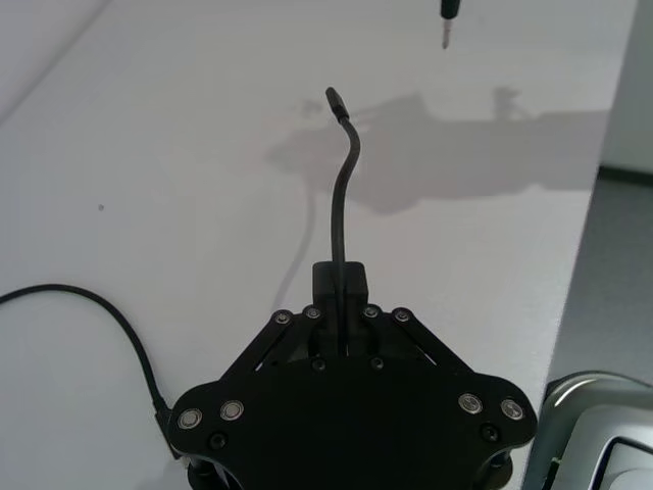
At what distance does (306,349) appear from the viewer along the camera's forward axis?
0.457 ft

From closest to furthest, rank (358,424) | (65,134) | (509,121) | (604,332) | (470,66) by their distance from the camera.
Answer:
(358,424)
(509,121)
(470,66)
(65,134)
(604,332)

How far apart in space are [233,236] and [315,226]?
59 millimetres

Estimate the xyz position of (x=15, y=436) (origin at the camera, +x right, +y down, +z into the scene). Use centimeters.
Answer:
(-19.4, 11.6, 24.8)

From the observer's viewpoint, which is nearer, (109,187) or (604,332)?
(109,187)

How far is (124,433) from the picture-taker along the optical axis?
0.775 ft

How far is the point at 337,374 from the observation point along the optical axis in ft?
0.363

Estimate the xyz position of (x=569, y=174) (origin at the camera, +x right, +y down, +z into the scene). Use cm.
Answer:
(15.5, -4.8, 25.4)

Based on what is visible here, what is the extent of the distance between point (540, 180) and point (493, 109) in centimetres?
6.6

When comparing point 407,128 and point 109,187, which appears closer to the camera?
point 407,128

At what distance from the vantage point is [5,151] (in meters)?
0.372

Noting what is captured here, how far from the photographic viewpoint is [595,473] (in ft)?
1.761

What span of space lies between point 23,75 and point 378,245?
1.350 feet

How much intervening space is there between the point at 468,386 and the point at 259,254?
0.617 ft

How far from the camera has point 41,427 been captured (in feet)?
0.812

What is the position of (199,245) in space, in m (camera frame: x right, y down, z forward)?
(-0.090, -0.003, 0.285)

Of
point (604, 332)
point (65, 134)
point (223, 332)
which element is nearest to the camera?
point (223, 332)

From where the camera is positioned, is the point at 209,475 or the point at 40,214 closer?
the point at 209,475

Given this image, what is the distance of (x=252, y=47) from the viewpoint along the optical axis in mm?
369

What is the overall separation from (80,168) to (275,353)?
303mm

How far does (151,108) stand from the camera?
0.358 metres

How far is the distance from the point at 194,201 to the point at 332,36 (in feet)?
0.631

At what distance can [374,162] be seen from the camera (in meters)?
0.287
